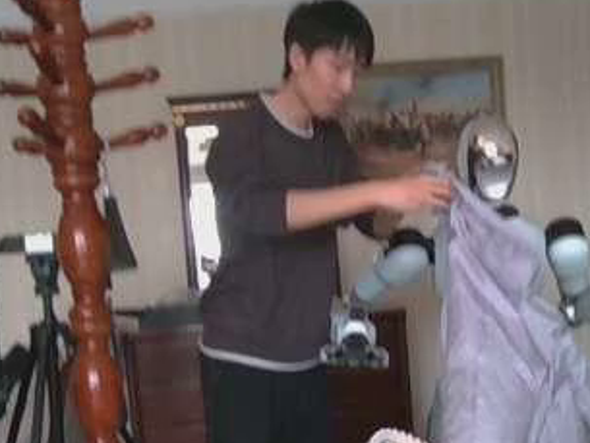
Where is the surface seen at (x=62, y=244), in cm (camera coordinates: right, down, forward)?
(-36.5, 3.9, 122.3)

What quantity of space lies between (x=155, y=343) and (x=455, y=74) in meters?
1.854

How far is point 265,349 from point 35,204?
2.231 meters

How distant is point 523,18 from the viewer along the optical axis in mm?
3664

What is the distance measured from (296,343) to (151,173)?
198.2 cm

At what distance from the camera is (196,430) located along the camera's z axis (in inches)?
122.05

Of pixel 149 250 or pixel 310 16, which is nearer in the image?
pixel 310 16

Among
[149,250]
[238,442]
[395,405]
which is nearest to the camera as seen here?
[238,442]

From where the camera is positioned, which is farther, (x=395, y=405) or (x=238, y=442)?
(x=395, y=405)

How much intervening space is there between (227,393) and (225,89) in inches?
85.54

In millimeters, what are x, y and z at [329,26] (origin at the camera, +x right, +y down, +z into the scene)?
(78, -422, 1705)

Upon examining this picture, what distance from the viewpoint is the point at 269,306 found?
171.9cm

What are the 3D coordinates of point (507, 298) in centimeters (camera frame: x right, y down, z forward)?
(39.9, 14.5, 140.7)

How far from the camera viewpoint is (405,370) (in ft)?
10.233

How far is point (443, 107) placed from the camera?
3.629m

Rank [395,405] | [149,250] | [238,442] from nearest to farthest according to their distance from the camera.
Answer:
[238,442] → [395,405] → [149,250]

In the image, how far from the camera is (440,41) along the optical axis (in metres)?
3.655

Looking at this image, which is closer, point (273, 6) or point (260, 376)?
point (260, 376)

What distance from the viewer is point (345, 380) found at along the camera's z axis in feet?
10.332

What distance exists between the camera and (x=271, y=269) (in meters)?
1.725

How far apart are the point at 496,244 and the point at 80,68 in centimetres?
77.9

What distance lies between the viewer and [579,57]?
365.9 centimetres

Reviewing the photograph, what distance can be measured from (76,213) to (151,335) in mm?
1954
